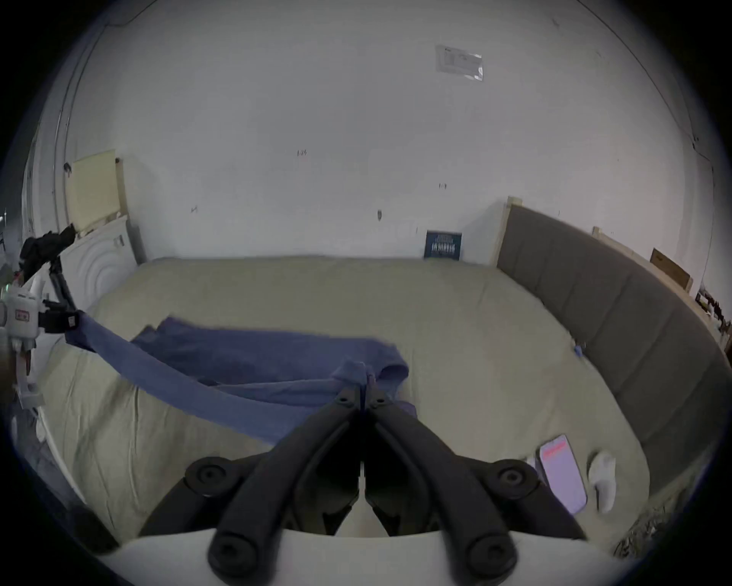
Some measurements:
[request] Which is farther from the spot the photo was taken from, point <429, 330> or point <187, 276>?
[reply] Comparing point <187, 276> and point <429, 330>, the more distant object is point <187, 276>.
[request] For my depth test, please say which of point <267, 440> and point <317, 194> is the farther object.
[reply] Out of point <267, 440> and point <317, 194>, the one further from the camera is point <317, 194>.
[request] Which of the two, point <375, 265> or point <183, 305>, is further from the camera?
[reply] Of point <375, 265> and point <183, 305>, the camera is farther from point <375, 265>.
